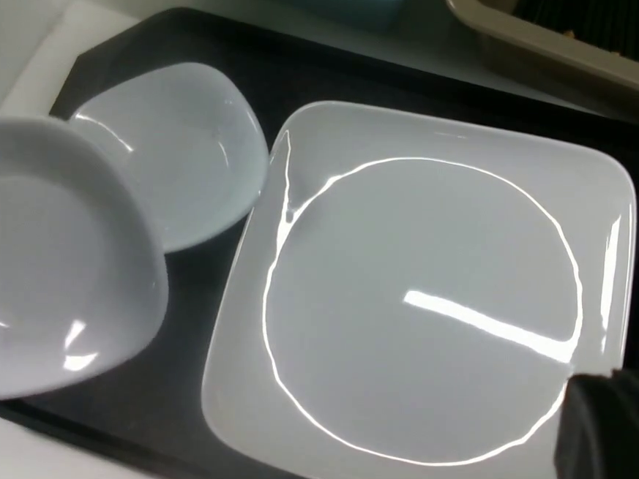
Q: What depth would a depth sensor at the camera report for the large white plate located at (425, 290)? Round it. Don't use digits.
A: sixteen inches
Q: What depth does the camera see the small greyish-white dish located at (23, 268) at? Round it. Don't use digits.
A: ten inches
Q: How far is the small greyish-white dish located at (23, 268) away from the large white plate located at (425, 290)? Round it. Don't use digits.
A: nine inches
